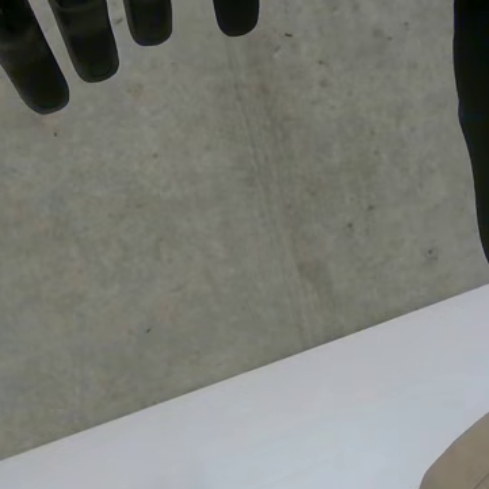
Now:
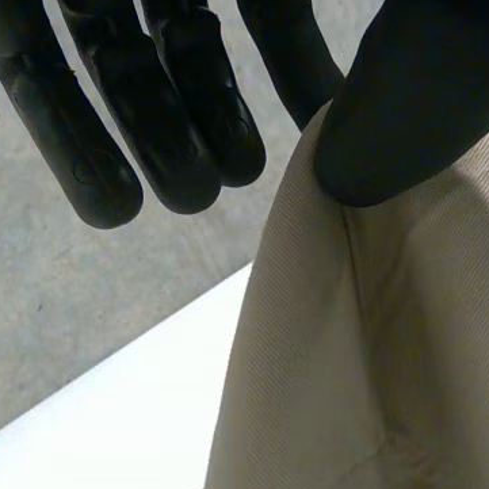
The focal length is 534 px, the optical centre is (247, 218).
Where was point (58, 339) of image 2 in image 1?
[156, 362]
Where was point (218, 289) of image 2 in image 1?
[309, 354]
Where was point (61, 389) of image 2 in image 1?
[147, 408]
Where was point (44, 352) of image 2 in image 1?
[141, 371]
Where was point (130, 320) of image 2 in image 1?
[222, 362]
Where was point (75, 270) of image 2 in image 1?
[185, 304]
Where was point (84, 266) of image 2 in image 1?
[194, 303]
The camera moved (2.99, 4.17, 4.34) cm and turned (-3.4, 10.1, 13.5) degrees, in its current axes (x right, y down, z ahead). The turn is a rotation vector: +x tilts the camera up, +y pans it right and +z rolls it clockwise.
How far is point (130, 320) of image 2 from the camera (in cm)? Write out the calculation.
Match in image 1: (222, 362)
Lens distortion: small
Corrected for the turn = (222, 362) rotated by (3.4, -10.1, -13.5) degrees = (159, 344)
Parallax in x = 159 - 130 = 29 px
Pixels from centre = 159 - 247 = -88 px
Depth = (focal length × move right - pixels from centre × move ahead) / parallax = (534 × 2.99 - (-88) × 4.34) / 29 = (1596.66 - (-381.92)) / 29 = 1978.58 / 29 = 68.2 cm
